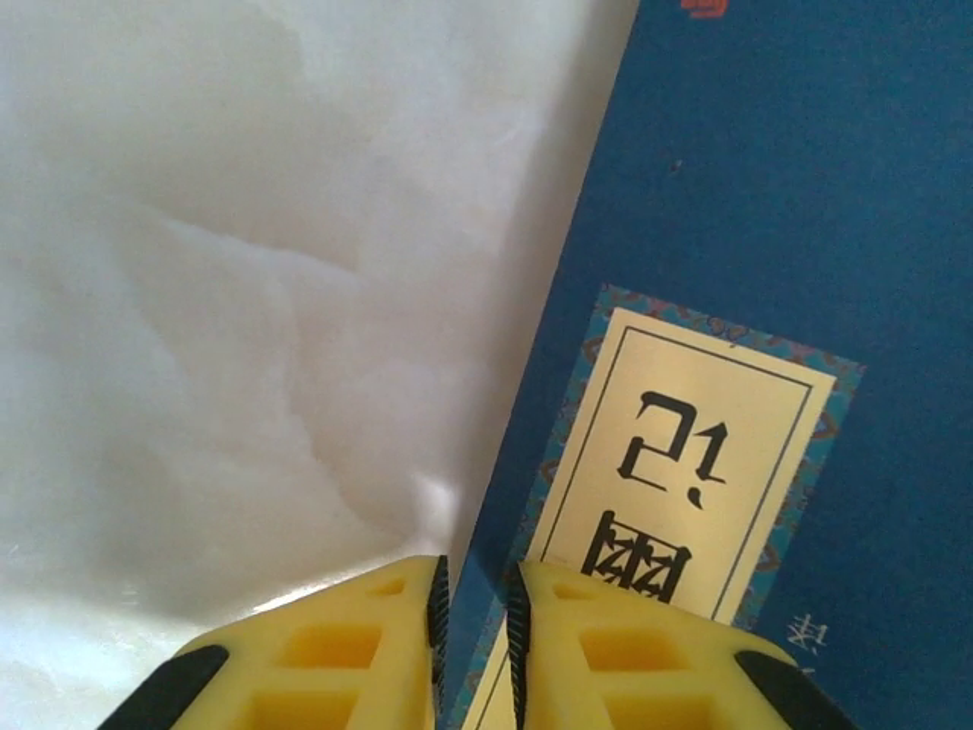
How far is the thin dark-blue paperback book at 791,198 from my fingertips? Tell me briefly. -> It's 7.0 cm.
